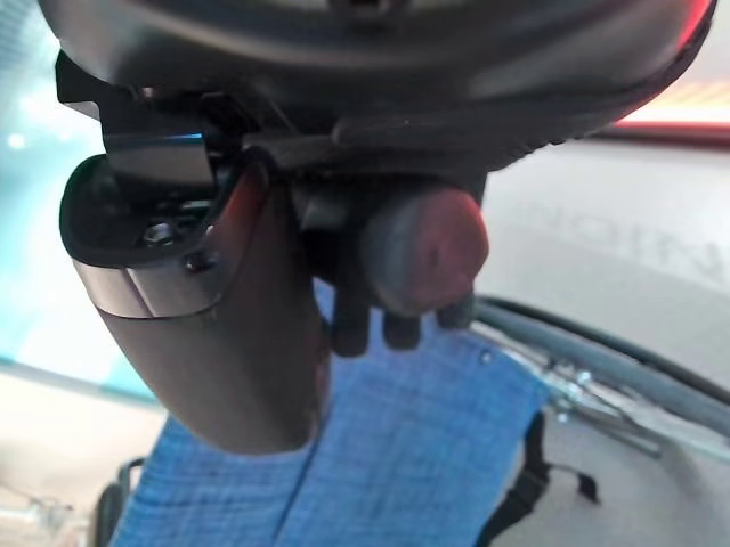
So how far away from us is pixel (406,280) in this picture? about 79 mm
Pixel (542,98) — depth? about 53 mm
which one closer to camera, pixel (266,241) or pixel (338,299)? pixel (266,241)
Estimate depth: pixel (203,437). about 76 mm
